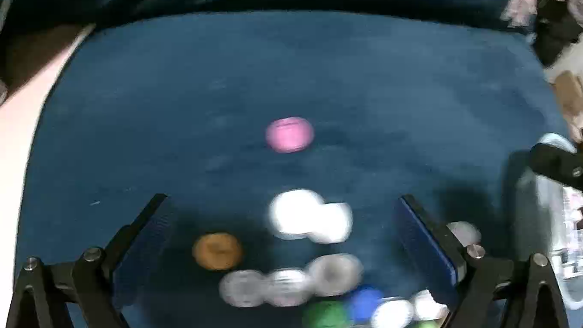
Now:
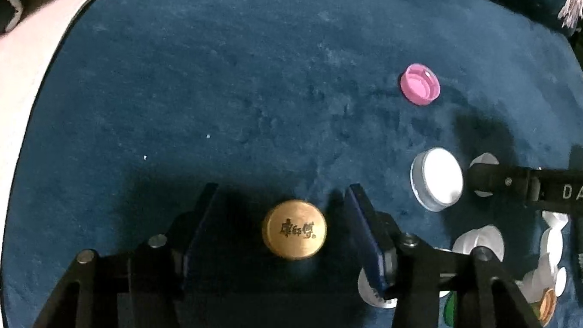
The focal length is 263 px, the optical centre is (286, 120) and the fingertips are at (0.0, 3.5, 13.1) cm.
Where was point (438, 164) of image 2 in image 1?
[292, 204]
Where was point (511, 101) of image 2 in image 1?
[416, 127]
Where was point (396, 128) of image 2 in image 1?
[261, 176]
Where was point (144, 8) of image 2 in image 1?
[92, 91]
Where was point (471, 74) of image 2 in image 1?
[365, 110]
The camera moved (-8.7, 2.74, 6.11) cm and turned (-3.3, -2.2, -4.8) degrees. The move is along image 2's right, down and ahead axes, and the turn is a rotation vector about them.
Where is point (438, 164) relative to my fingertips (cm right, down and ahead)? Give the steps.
Same point in image 1: (292, 204)
Lens distortion: too large to triangulate
Depth ≈ 14.3 cm
Right of the camera ≈ 9.5 cm
Down from the camera ≈ 2.8 cm
Offset = (right, down, depth) - fingertips = (9.5, 2.8, 14.3) - (0.0, 3.5, 13.1) = (9.5, -0.7, 1.2) cm
Between the fingers? no
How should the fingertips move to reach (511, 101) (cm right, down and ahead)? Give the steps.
Same point in image 1: (416, 127)
Lens distortion: too large to triangulate
Depth ≈ 20.9 cm
Right of the camera ≈ 24.8 cm
Down from the camera ≈ -2.1 cm
Offset = (right, down, depth) - fingertips = (24.8, -2.1, 20.9) - (0.0, 3.5, 13.1) = (24.8, -5.6, 7.8) cm
Between the fingers? no
